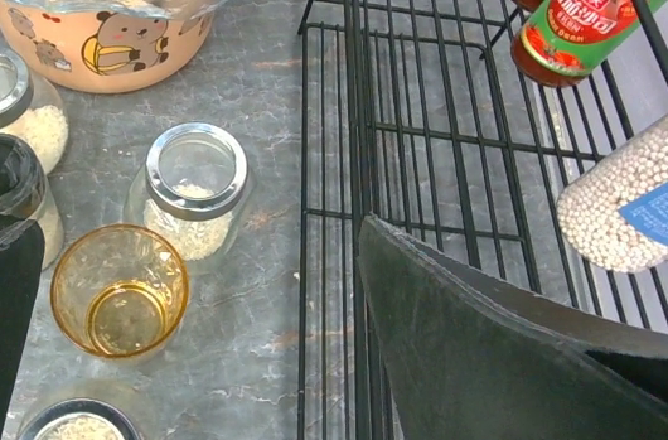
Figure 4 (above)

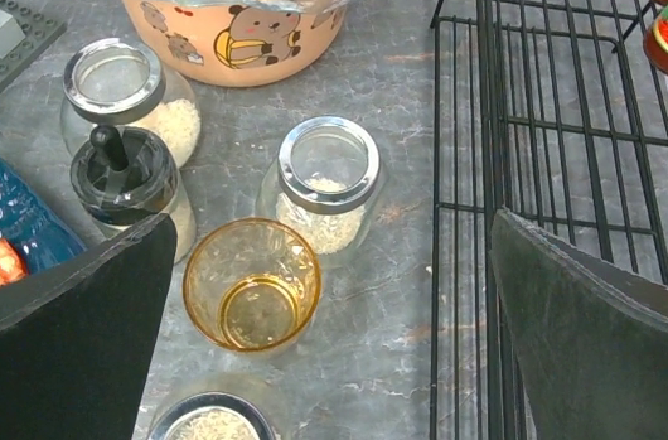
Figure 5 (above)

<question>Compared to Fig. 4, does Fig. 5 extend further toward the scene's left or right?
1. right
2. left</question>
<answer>2. left</answer>
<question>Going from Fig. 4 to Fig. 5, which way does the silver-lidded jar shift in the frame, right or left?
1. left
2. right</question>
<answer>2. right</answer>
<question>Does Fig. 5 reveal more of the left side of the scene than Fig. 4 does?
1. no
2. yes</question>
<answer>2. yes</answer>
